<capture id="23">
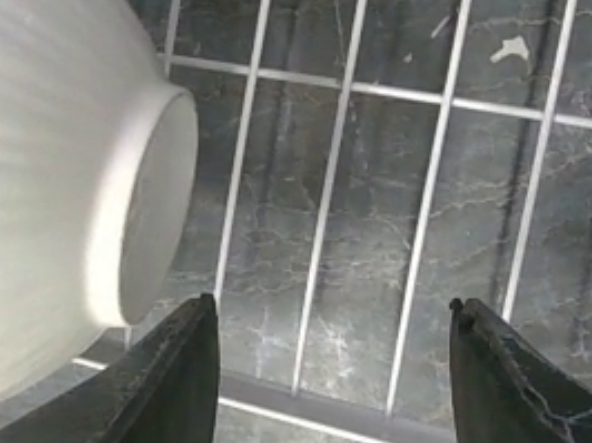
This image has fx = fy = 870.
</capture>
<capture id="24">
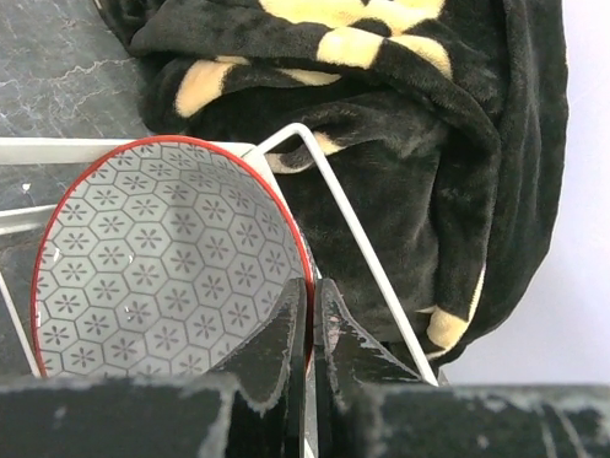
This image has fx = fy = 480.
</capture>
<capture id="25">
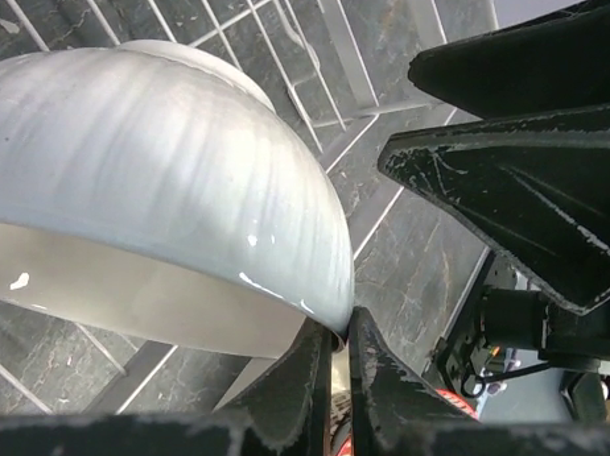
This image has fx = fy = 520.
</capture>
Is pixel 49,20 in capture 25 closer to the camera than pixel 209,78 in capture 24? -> yes
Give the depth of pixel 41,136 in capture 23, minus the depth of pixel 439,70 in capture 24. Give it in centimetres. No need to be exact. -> -13 cm
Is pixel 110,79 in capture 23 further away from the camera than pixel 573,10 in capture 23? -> no
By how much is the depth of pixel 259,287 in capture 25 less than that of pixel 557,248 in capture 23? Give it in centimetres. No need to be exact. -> 16 cm
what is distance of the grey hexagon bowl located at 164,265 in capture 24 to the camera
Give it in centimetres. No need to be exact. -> around 19 cm
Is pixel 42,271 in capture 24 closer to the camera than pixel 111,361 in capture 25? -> yes
